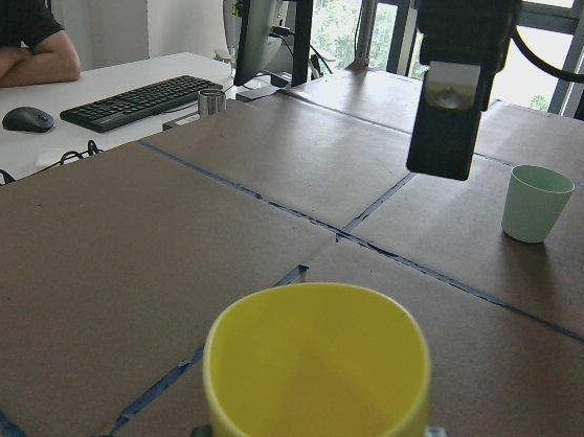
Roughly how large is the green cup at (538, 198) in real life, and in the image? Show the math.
True size ≈ 10.0 cm
Edge pixels: (529, 241), (545, 168)
Apparent size = sqrt((545 - 529)^2 + (241 - 168)^2) = 75 px
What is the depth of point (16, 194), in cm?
63.4
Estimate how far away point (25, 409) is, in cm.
36.8
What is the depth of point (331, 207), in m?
0.675
